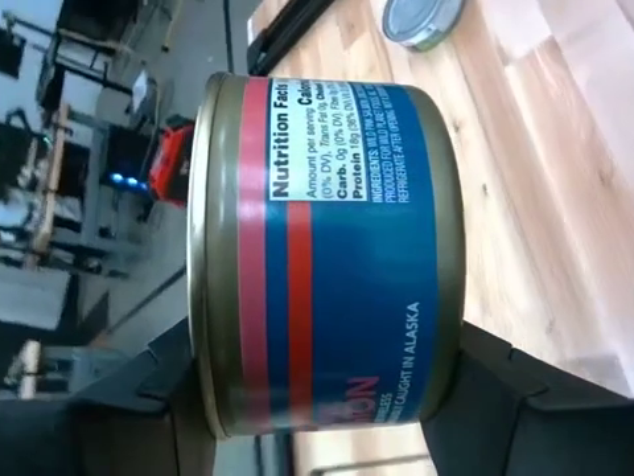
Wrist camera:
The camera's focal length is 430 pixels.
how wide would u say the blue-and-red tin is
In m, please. The estimated width of the blue-and-red tin is 0.046 m.
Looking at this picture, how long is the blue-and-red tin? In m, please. Taking its longest dimension, the blue-and-red tin measures about 0.067 m.
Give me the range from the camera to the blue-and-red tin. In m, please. The distance between the lens and the blue-and-red tin is 0.067 m.
